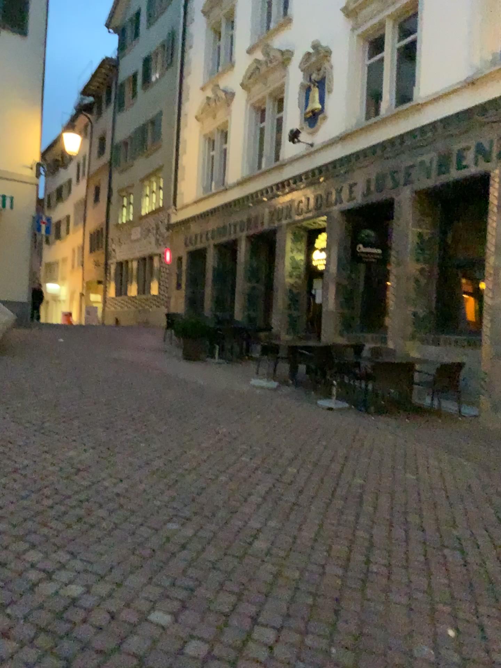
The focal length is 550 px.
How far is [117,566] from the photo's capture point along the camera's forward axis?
2.64 metres

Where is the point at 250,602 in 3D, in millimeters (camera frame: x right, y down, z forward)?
(5, 1249, 2492)

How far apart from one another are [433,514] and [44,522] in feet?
8.53

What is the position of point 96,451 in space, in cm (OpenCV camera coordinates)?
(-119, 97, 428)

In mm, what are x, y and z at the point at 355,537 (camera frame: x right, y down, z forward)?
(641, 1283, 3352)

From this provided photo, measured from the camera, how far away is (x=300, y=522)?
11.5ft

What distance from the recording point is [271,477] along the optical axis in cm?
432

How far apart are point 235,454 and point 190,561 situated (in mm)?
2003

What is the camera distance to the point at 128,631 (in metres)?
2.17

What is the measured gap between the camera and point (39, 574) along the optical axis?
2488mm

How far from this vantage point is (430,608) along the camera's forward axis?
262 centimetres

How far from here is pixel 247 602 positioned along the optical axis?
2490 millimetres

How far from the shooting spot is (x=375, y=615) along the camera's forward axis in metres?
2.51

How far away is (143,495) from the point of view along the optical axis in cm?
356
